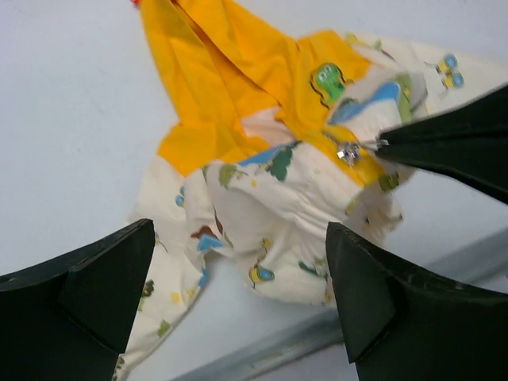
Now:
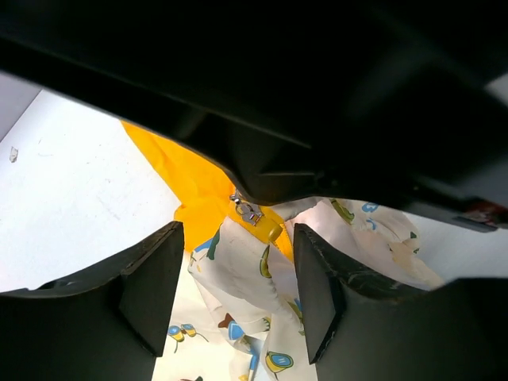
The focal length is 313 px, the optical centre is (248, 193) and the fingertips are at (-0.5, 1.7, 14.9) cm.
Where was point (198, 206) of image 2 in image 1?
[197, 129]
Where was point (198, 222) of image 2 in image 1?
[194, 143]
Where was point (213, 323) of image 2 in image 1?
[180, 235]
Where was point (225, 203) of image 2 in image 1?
[229, 134]
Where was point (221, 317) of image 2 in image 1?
[195, 228]
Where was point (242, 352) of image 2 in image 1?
[196, 268]
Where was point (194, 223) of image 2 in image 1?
[190, 143]
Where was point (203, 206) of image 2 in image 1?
[202, 131]
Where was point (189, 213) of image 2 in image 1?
[186, 132]
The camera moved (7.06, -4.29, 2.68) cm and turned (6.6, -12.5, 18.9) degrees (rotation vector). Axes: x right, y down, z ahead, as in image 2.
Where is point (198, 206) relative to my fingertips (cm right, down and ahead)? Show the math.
Same point in image 1: (197, 129)
Lens distortion: small
With the camera's turn undone = (197, 129) rotated by (-6.6, 12.5, -18.9) degrees = (253, 174)
Shift in x = 253 − 198 = 55 px
Pixels from centre = 253 − 248 = 5 px
Depth = (focal length × move right − pixels from centre × move ahead) / shift = (313 × 7.06 − 5 × 2.68) / 55 = (2209.78 − 13.4) / 55 = 2196.38 / 55 = 39.9 cm
Right of the camera = (x − centre x) × depth / focal length = (198 − 248) × 39.9 / 313 = -6.4 cm
Down from the camera = (y − centre y) × depth / focal length = (206 − 193) × 39.9 / 313 = 1.7 cm
Offset = (right, down, depth) − fingertips = (-6.4, 1.7, 39.9) − (-0.5, 1.7, 14.9) = (-5.9, 0.0, 25.0) cm
Is that point where the fingertips would close? no
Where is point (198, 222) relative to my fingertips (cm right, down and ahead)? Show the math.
Same point in image 1: (194, 143)
Lens distortion: small
With the camera's turn undone = (194, 143) rotated by (-6.6, 12.5, -18.9) degrees = (255, 188)
Shift in x = 255 − 198 = 57 px
Pixels from centre = 255 − 248 = 7 px
Depth = (focal length × move right − pixels from centre × move ahead) / shift = (313 × 7.06 − 7 × 2.68) / 57 = (2209.78 − 18.76) / 57 = 2191.02 / 57 = 38.4 cm
Right of the camera = (x − centre x) × depth / focal length = (198 − 248) × 38.4 / 313 = -6.1 cm
Down from the camera = (y − centre y) × depth / focal length = (222 − 193) × 38.4 / 313 = 3.6 cm
Offset = (right, down, depth) − fingertips = (-6.1, 3.6, 38.4) − (-0.5, 1.7, 14.9) = (-5.6, 1.9, 23.5) cm
Is that point where the fingertips would close? no
